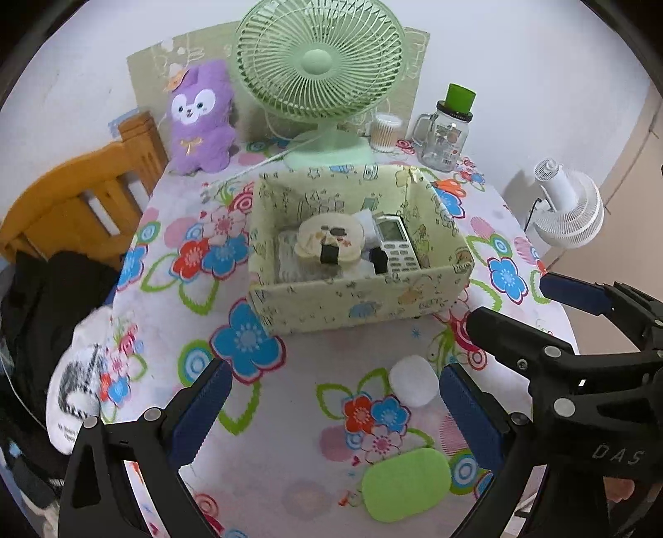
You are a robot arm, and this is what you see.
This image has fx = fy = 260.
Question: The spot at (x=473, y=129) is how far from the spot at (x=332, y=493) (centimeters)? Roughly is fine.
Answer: 78 cm

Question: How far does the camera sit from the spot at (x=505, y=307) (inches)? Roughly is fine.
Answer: 12 in

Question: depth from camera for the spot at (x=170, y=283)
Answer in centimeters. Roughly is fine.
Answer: 29 cm

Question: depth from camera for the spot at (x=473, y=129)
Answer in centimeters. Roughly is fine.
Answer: 50 cm

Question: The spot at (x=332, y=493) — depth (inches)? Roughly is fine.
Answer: 7 in

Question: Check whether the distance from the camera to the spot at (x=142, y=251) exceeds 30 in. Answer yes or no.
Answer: no

